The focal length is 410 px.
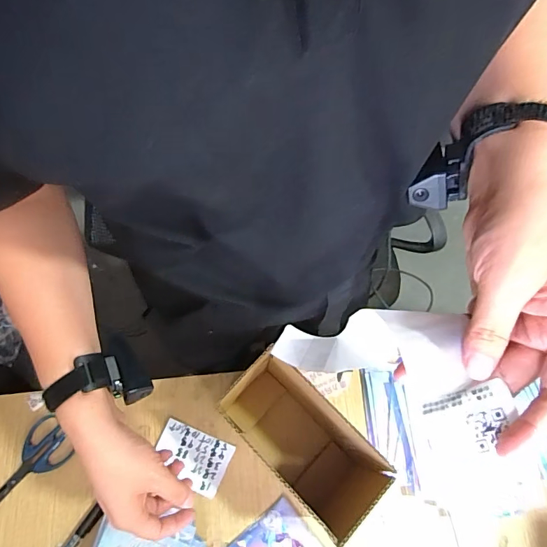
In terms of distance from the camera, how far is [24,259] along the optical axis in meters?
0.362

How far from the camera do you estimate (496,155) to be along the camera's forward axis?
0.972ft

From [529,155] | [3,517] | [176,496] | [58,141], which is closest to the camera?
[58,141]

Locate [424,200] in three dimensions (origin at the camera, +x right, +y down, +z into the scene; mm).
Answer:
(118, -58, 338)

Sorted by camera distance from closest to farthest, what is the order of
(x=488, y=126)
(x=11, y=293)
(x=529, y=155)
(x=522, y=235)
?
(x=522, y=235) < (x=529, y=155) < (x=488, y=126) < (x=11, y=293)

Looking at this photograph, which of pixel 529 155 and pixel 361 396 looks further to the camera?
pixel 361 396

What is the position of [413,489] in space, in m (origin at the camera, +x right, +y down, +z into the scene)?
(0.216, 0.340, 0.666)

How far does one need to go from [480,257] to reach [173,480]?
0.344 metres

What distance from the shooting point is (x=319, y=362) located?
1.687 ft

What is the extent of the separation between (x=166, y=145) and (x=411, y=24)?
13.9 cm

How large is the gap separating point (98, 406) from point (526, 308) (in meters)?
0.344

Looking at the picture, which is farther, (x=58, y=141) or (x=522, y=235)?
(x=522, y=235)

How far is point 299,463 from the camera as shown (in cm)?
65.9

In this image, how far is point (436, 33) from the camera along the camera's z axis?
0.722ft

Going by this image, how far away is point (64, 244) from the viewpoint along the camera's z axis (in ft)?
1.297

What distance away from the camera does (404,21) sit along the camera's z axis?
8.24 inches

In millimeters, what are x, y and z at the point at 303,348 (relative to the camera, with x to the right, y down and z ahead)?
(35, 98, 535)

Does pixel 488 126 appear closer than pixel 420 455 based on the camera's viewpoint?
Yes

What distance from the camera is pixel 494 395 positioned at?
0.253 metres

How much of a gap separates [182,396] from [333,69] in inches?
23.48

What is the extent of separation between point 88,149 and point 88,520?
61.1cm

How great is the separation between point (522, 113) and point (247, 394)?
545 mm

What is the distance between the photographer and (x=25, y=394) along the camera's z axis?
669 mm
